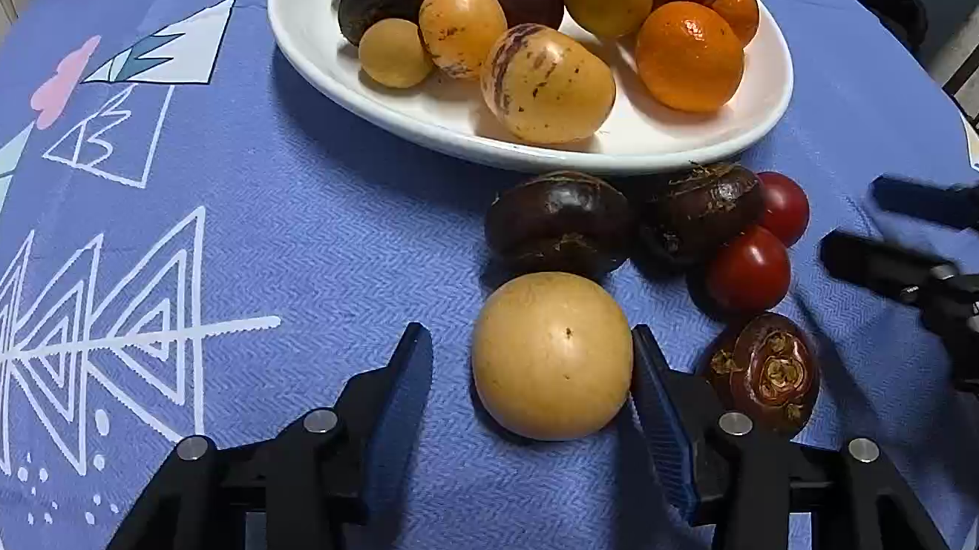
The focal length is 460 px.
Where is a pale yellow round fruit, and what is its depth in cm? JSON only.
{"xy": [554, 348], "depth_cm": 10.0}
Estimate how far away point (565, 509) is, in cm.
10.5
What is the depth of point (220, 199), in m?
0.140
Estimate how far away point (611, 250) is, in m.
0.120
